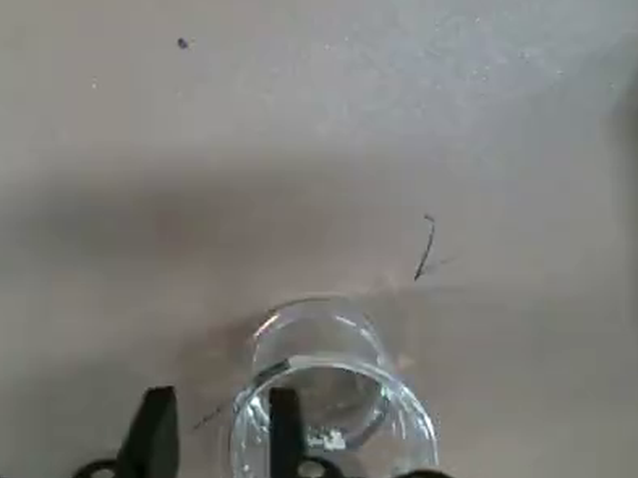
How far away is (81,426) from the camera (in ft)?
0.662

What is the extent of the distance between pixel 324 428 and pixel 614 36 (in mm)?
147

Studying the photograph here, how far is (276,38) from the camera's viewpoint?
18.5cm

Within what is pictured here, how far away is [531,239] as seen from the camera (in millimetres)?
199

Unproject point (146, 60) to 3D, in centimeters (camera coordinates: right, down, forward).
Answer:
(-5.2, -5.4, 18.4)

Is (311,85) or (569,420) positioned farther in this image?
(569,420)

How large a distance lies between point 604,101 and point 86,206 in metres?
0.161

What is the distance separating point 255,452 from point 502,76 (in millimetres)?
134

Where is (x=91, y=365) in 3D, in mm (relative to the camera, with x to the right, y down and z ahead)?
(-73, 41, 199)

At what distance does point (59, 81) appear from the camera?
0.602 feet

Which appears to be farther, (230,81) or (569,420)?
(569,420)

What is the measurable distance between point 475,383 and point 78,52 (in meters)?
0.161

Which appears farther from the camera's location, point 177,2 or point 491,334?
point 491,334

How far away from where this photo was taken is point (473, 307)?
0.661 ft

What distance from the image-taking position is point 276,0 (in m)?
0.183

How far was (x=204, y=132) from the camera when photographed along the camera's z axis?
188 mm

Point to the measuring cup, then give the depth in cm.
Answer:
(327, 410), 20.0 cm

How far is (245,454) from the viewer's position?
0.630 ft
